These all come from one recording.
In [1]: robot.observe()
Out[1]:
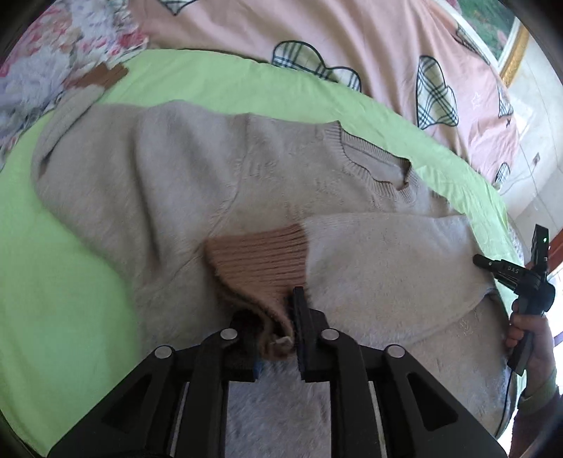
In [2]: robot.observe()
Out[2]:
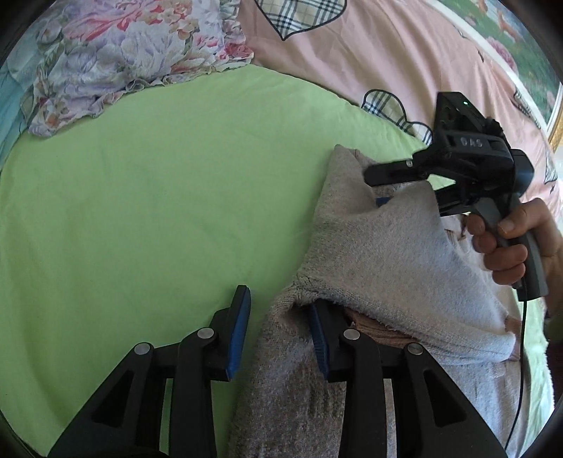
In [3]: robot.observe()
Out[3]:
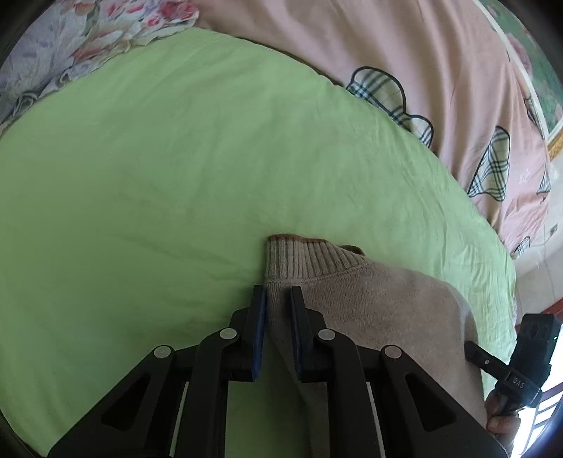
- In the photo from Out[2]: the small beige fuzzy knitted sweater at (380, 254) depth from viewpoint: 13.0 cm.
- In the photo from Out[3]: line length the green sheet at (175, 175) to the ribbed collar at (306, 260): 10.4 cm.
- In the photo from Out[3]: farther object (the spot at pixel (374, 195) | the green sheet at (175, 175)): The spot at pixel (374, 195).
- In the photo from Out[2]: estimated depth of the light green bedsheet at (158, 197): 15.0 cm.
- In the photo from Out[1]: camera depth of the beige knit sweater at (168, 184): 14.6 cm.
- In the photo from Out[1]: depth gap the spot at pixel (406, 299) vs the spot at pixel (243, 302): 7.9 cm.
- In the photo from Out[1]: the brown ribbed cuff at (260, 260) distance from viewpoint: 13.0 cm.
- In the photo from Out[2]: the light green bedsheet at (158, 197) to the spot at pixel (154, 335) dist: 10.3 cm.
